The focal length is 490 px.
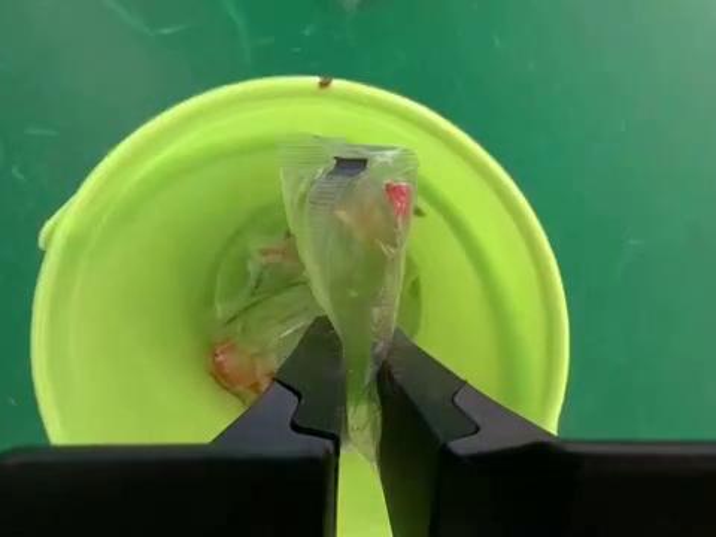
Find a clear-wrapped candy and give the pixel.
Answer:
(352,246)

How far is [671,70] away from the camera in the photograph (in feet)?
0.830

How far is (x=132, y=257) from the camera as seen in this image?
6.20 inches

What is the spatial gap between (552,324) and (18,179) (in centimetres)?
25.7

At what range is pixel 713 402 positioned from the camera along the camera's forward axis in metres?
0.260

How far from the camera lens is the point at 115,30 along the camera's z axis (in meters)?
0.236

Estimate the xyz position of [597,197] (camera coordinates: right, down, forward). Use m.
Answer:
(0.120, -0.036, 0.253)

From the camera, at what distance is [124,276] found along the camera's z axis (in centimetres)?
15.8

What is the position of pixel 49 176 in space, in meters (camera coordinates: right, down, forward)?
(-0.159, -0.047, 0.237)

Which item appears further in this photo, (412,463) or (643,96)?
(643,96)

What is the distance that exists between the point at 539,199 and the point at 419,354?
18.9 cm

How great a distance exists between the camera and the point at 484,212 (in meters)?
0.149

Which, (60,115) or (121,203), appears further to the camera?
(60,115)

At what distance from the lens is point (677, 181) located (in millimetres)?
255

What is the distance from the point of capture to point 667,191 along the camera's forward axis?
0.255 metres

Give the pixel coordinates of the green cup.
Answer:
[293,284]

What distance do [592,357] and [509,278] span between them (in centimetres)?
13.2

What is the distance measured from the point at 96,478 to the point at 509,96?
0.256m
